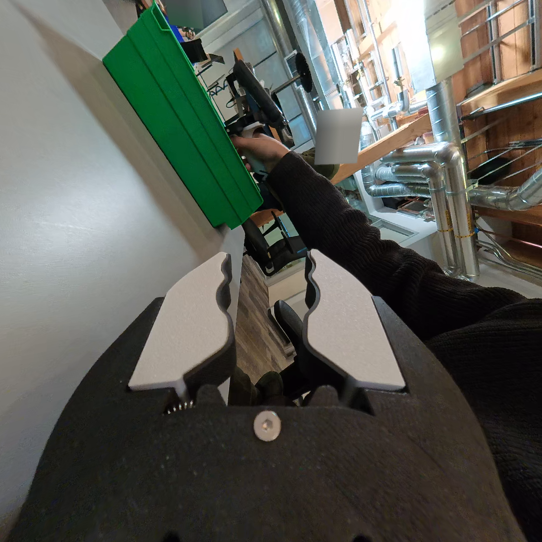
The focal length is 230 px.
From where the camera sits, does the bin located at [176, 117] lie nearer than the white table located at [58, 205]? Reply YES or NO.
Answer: NO.
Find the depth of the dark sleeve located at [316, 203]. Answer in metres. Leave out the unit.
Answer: 0.447
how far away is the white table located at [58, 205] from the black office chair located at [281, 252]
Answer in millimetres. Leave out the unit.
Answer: 1977
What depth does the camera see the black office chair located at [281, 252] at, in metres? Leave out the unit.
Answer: 2.095
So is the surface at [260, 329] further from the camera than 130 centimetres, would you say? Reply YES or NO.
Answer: YES.
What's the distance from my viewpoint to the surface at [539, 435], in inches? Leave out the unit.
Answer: 7.5
